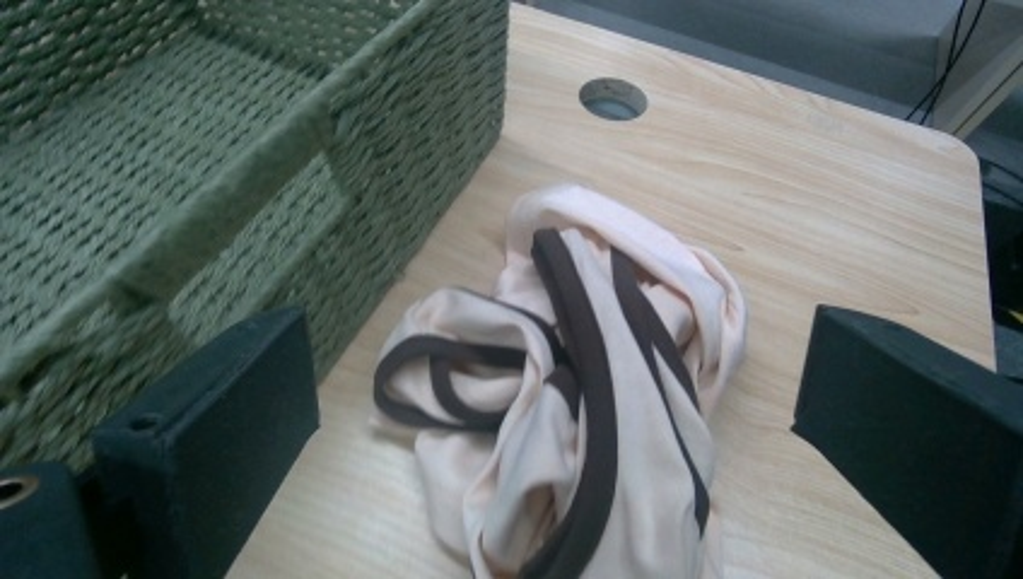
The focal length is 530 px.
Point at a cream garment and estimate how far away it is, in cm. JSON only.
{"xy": [556, 379], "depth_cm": 18.0}
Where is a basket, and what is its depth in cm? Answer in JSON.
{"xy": [148, 104], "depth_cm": 34.0}
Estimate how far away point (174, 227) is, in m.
0.142
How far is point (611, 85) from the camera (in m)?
0.390
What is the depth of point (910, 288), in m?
0.296
